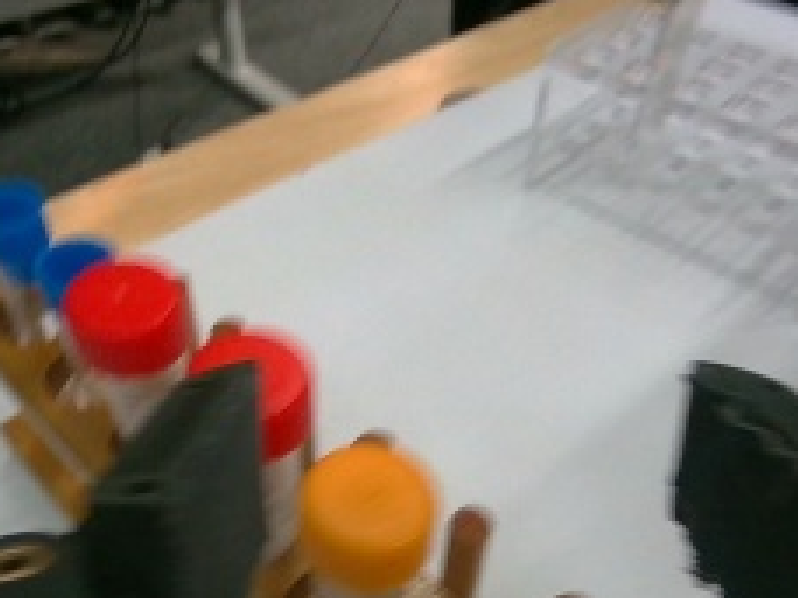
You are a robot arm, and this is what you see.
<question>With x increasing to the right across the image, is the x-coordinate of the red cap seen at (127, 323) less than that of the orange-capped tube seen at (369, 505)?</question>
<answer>yes</answer>
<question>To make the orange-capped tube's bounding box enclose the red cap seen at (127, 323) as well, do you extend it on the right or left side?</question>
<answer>left</answer>
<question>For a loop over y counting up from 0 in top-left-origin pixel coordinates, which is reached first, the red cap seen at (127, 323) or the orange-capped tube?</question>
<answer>the red cap</answer>
